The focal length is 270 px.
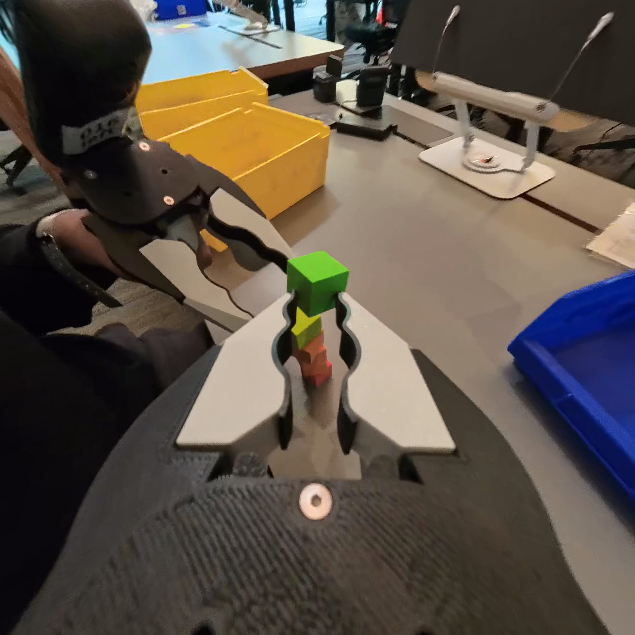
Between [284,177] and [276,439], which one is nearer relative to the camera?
[276,439]

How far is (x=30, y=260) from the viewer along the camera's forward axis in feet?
0.708

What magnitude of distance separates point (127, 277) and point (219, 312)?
7.8cm

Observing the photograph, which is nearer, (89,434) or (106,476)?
(106,476)

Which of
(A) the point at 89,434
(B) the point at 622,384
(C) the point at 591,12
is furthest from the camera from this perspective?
(C) the point at 591,12

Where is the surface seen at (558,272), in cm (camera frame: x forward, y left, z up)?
(37.9, -34.3, 6.5)

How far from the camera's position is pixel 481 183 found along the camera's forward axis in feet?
1.679

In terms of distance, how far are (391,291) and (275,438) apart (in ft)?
1.083

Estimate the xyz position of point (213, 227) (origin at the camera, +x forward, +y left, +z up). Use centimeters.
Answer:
(20.0, 7.8, 6.7)

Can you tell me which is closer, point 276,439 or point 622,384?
point 276,439

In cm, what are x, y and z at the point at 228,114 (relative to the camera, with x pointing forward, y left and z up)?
(51.8, 17.3, 39.6)

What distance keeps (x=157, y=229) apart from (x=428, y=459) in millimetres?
196

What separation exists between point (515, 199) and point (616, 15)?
22.1cm

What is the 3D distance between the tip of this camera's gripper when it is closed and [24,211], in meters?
2.582

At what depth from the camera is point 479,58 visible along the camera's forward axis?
1.374 feet

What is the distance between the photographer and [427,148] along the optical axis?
2.027 ft

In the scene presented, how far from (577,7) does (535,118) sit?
0.375 feet

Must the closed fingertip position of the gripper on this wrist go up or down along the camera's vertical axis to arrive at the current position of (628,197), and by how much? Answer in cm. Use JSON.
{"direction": "up", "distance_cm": 19.8}

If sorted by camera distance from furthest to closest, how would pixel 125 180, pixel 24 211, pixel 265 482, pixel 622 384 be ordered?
pixel 24 211
pixel 622 384
pixel 125 180
pixel 265 482

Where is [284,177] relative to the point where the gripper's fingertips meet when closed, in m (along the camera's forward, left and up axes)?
(0.289, 0.055, 0.218)

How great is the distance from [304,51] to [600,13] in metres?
0.846

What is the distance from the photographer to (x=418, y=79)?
1.641 ft

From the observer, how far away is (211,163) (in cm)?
53.7

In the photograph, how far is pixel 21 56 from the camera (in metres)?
0.105

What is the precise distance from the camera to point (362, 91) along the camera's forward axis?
740 millimetres

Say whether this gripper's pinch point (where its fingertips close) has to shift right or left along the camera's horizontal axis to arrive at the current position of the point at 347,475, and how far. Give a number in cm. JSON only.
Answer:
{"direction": "right", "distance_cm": 2.8}

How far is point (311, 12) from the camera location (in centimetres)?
434.9
